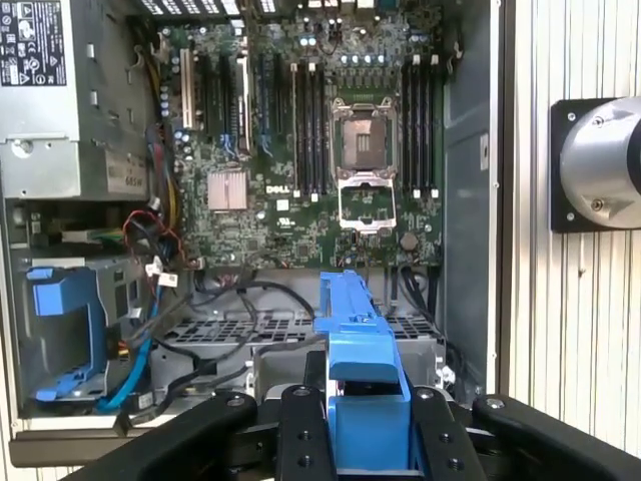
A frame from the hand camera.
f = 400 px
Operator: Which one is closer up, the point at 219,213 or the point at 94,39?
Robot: The point at 94,39.
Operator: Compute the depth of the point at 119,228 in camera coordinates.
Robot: 0.414 m.
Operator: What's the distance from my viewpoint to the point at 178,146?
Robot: 0.458 m.
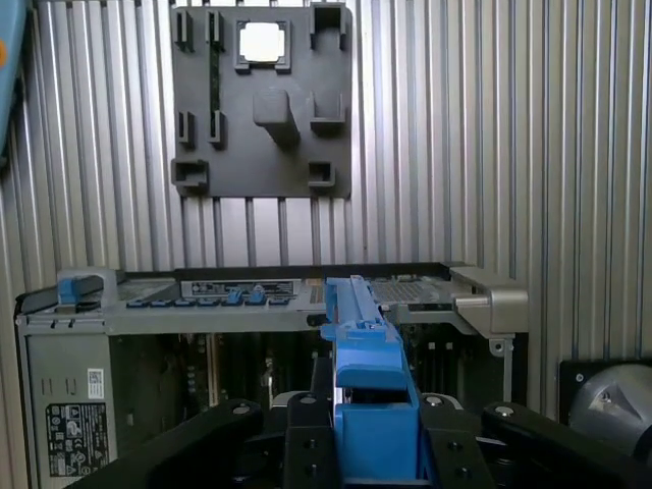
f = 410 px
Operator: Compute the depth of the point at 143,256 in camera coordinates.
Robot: 0.485 m.
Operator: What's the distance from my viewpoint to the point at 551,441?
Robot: 0.099 m.
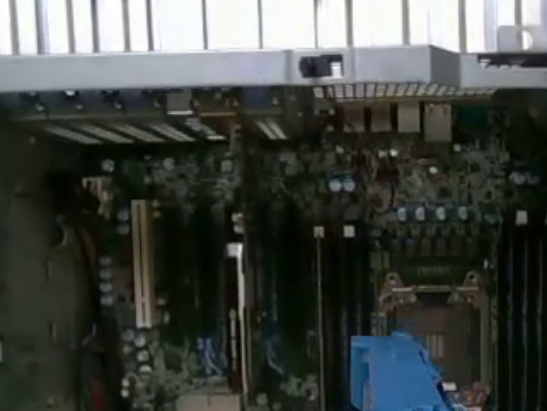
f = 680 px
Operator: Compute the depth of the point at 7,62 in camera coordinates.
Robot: 0.336 m.
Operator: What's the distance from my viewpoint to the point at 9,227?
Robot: 0.384 m.
